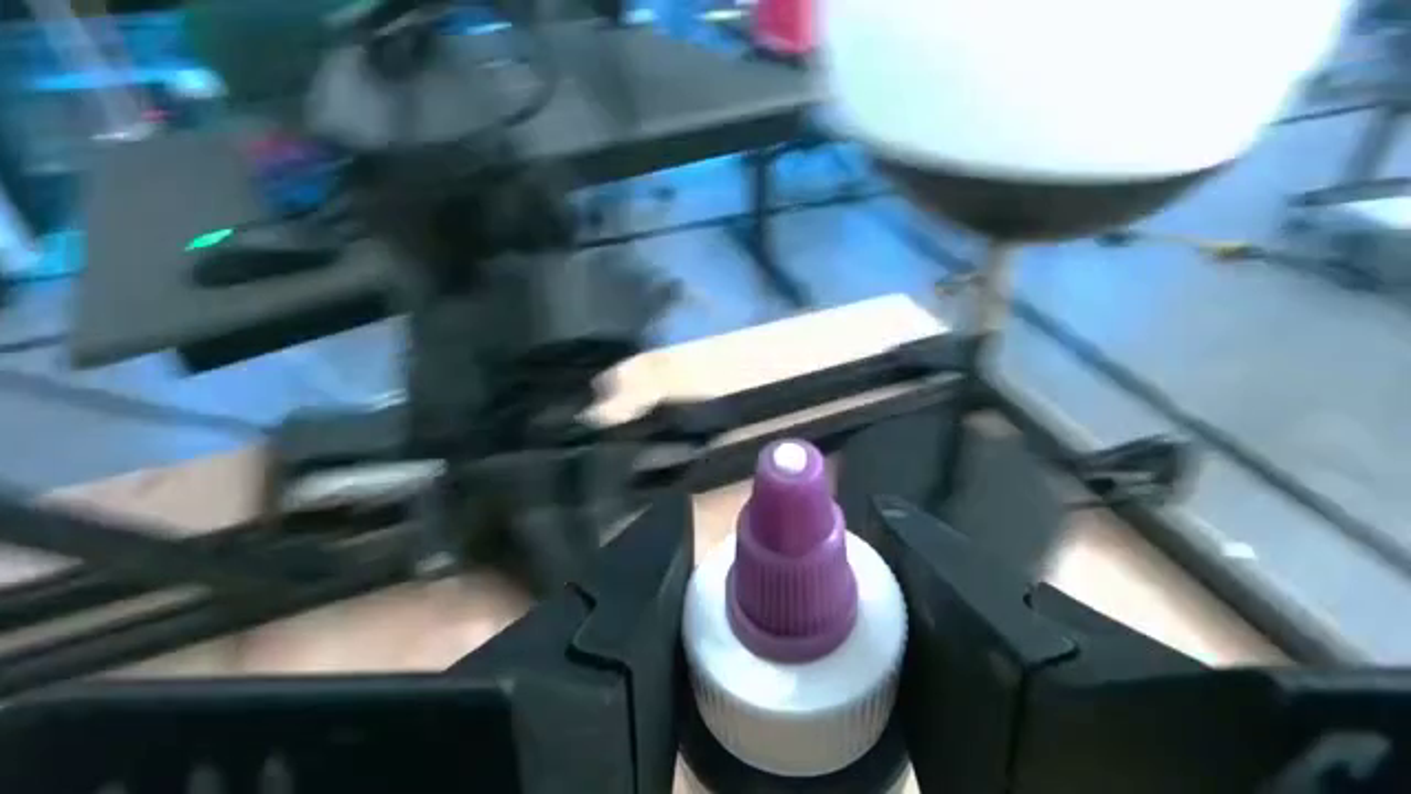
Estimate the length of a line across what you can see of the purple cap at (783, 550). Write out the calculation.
Physical span ≈ 1.2 cm
Endpoints: (737, 550), (845, 550)
Span in pixels = 845 - 737 = 108 px
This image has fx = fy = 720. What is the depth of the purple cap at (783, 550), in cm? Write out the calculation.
Distance from the camera = focal length · physical span / span in pixels = 720 · 1.2 / 108 = 8.0 cm
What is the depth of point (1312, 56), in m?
0.273
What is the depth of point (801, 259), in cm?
262.7
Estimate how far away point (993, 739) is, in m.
0.065
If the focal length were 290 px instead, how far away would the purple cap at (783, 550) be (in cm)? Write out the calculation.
Distance from the camera = focal length · physical span / span in pixels = 290 · 1.2 / 108 = 3.2 cm
